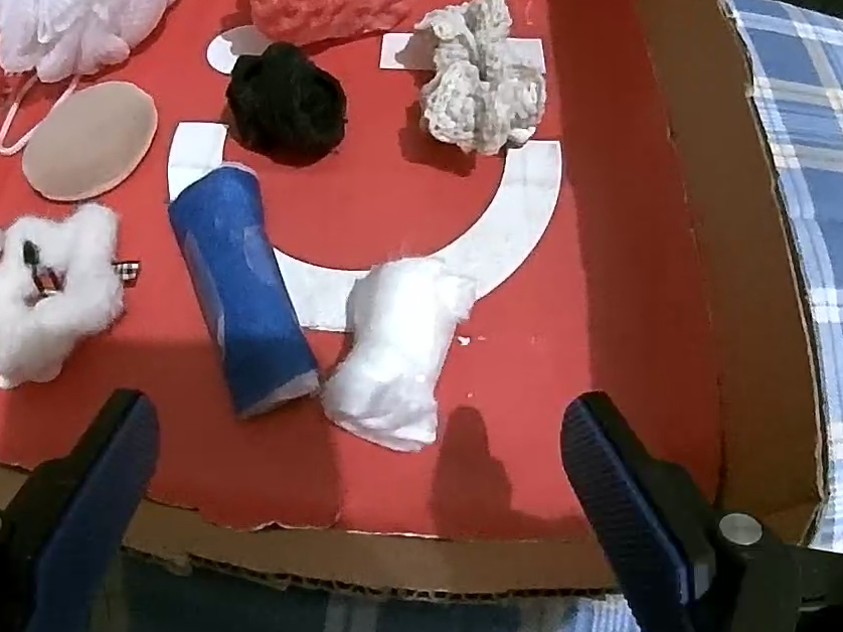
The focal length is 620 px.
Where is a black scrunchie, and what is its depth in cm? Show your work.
Location: (287, 102)
Edge pixels: (229, 79), (345, 129)
Size in the image = sqrt((345 - 229)^2 + (129 - 79)^2) = 126 px
True size: about 4.1 cm
Distance = focal length * true size / size in the image = 620 * 4.1 / 126 = 20.2 cm
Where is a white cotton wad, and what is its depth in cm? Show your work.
Location: (397, 353)
Edge pixels: (371, 442), (420, 257)
Size in the image = sqrt((420 - 371)^2 + (442 - 257)^2) = 191 px
True size: about 5.0 cm
Distance = focal length * true size / size in the image = 620 * 5.0 / 191 = 16.2 cm
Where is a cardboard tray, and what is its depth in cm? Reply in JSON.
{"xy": [744, 298], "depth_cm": 11.8}
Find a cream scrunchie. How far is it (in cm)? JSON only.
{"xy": [478, 87], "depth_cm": 18.3}
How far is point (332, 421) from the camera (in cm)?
15.7
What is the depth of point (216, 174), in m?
0.189
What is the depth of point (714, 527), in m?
0.067
